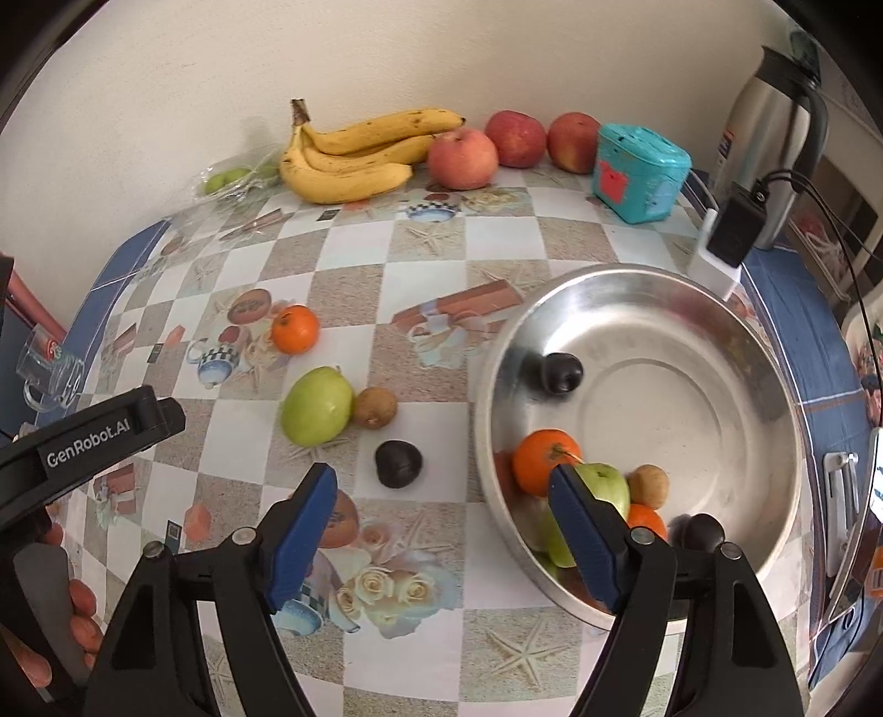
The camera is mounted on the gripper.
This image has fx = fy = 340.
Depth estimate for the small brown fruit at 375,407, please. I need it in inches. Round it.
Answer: 7 inches
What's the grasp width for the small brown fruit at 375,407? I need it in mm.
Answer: 24 millimetres
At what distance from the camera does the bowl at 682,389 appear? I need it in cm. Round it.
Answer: 19 centimetres
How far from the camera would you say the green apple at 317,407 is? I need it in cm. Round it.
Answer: 18 centimetres
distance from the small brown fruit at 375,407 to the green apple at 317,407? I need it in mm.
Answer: 33 millimetres
